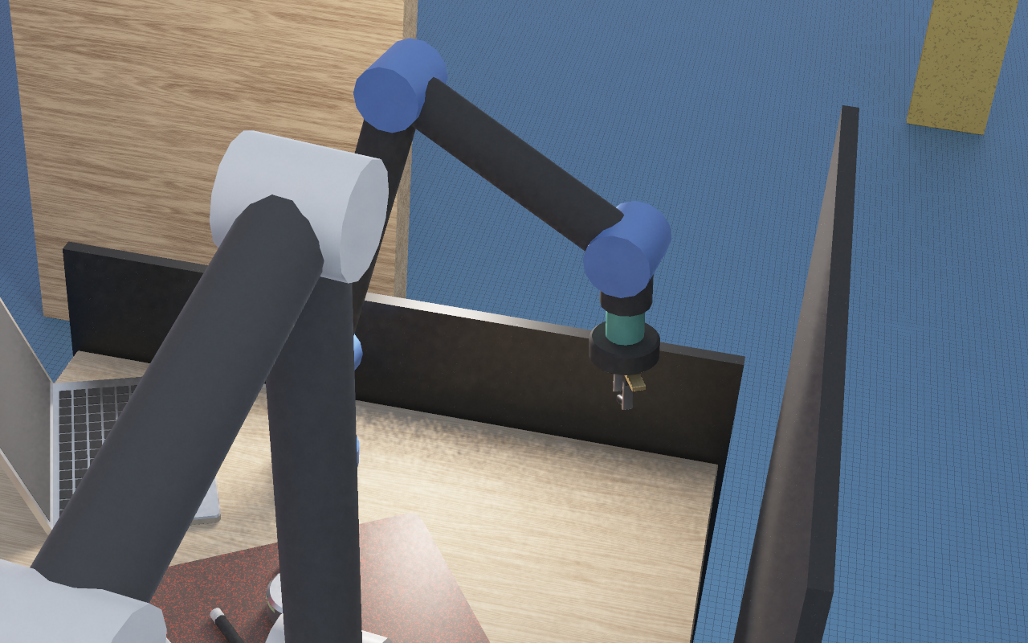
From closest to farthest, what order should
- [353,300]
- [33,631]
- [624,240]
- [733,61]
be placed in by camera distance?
[33,631]
[624,240]
[353,300]
[733,61]

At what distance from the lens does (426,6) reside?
210.61 inches

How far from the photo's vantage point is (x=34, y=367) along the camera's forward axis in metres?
2.19

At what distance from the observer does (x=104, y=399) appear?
7.324ft

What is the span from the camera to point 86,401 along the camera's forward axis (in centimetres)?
222.7

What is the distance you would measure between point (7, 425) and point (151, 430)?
3.101 ft

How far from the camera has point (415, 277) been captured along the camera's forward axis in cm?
402.6

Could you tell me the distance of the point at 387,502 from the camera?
211.8 cm

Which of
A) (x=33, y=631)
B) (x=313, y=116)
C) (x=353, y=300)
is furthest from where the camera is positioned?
(x=313, y=116)

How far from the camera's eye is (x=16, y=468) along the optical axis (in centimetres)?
196.4

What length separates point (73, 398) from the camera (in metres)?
2.23

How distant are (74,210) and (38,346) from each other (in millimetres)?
327

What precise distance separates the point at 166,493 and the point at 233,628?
839 millimetres

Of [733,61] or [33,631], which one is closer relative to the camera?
[33,631]

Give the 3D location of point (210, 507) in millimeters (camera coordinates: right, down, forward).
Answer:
(-380, 233, 2069)

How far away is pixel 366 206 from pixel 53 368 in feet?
8.16

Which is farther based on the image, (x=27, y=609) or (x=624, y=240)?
(x=624, y=240)

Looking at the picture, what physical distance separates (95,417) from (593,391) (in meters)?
0.66

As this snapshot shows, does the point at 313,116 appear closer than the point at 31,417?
No

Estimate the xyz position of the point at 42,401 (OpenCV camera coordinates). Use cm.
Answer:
(-61.9, 10.5, 217.4)

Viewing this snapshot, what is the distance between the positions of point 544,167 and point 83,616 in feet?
3.01

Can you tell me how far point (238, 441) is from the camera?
2.20m

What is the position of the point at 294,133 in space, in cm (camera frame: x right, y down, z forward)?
(-44.9, -38.4, 338.2)
